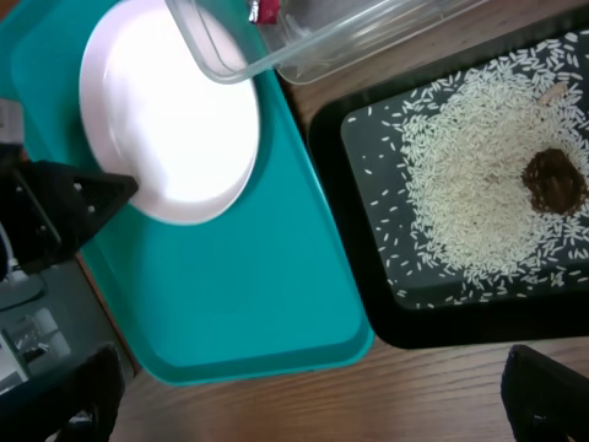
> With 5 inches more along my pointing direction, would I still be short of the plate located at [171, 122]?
yep
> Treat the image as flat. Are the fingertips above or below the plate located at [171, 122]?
below
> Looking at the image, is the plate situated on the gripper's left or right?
left
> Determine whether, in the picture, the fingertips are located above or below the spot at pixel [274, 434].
above
